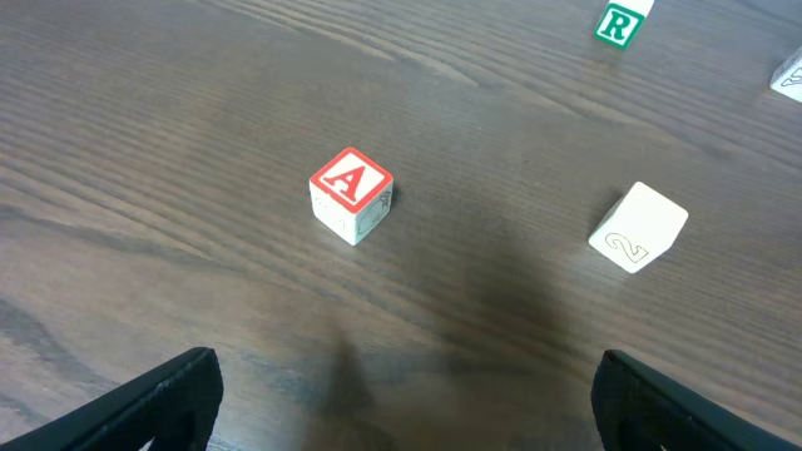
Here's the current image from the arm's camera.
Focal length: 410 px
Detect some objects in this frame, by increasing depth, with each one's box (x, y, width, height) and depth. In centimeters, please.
white letter block: [310, 148, 83, 98]; 19.2 cm
white letter block: [589, 182, 99, 91]; 20.1 cm

